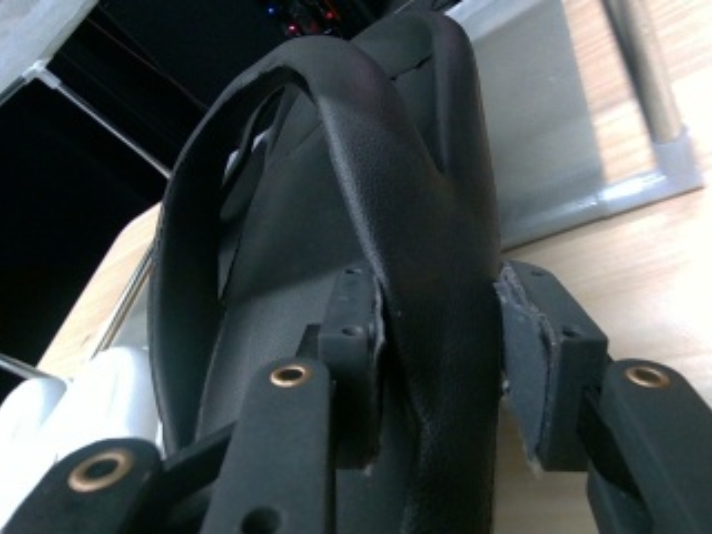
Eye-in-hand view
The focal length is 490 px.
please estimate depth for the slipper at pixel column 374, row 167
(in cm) 10
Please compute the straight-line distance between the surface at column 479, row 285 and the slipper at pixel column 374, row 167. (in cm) 3
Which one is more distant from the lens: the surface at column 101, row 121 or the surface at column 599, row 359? surface at column 101, row 121
